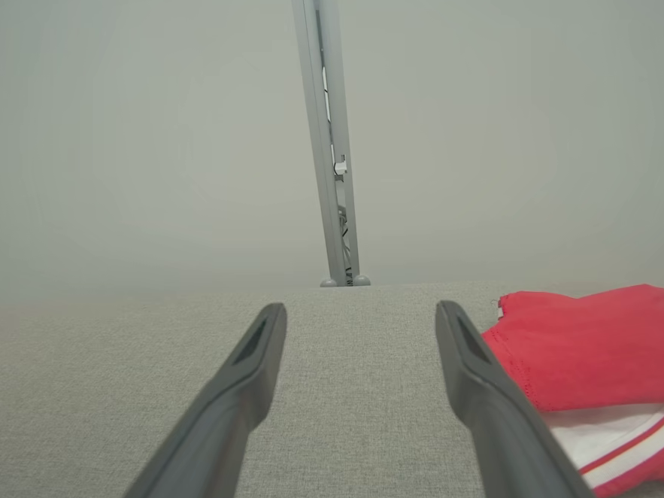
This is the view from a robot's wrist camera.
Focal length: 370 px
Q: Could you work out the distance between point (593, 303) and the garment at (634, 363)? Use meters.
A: 0.07 m
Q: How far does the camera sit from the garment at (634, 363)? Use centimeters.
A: 23 cm
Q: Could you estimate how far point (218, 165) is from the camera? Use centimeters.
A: 78 cm
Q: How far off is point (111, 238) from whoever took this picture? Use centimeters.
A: 87 cm
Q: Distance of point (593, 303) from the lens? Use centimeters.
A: 29 cm
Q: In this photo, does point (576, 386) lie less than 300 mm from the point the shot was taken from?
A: yes
